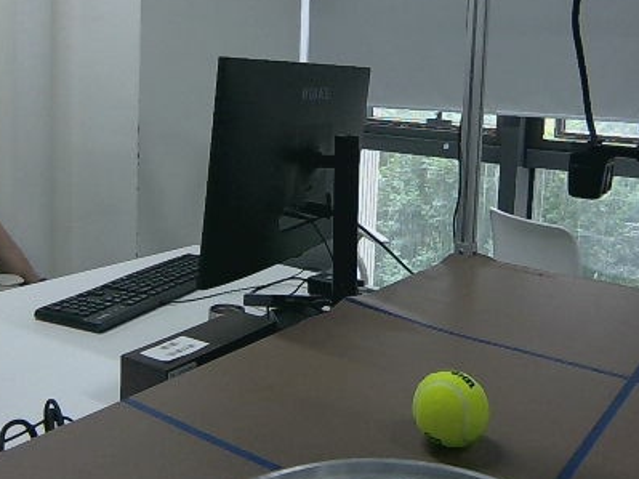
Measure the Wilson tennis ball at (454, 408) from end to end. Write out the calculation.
Physical span ≈ 6.7 cm
Edge pixels: (412, 408), (487, 408)
Span in pixels = 487 - 412 = 75 px
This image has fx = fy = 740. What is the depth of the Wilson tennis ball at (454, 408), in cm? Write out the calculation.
Distance from the camera = focal length × physical span / span in pixels = 740 × 6.7 / 75 = 66.1 cm
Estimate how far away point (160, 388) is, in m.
0.768
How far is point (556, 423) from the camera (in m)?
0.731
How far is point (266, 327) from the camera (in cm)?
105.8
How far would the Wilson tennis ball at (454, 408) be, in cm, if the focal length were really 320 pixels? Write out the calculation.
Distance from the camera = focal length × physical span / span in pixels = 320 × 6.7 / 75 = 28.6 cm
